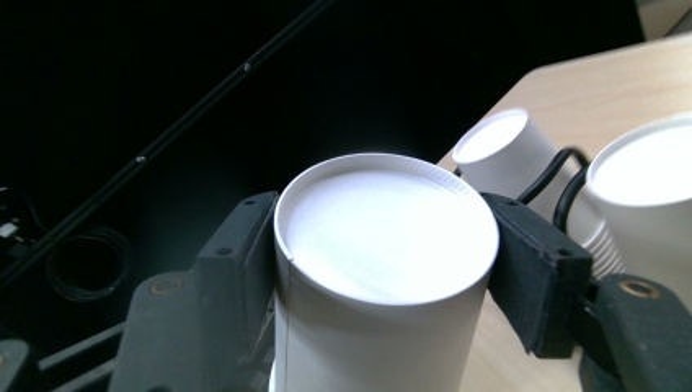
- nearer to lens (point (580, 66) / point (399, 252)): point (399, 252)
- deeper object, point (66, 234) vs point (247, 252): point (66, 234)
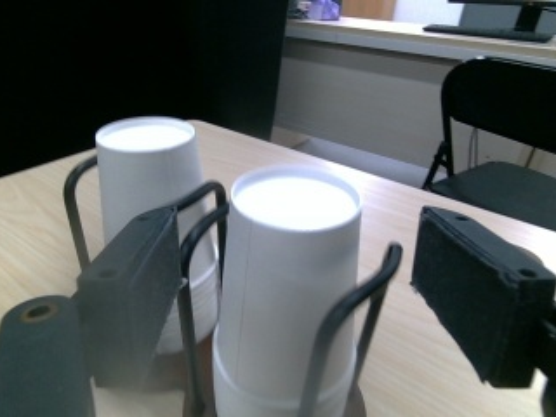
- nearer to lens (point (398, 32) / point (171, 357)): point (171, 357)
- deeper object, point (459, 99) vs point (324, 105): point (324, 105)
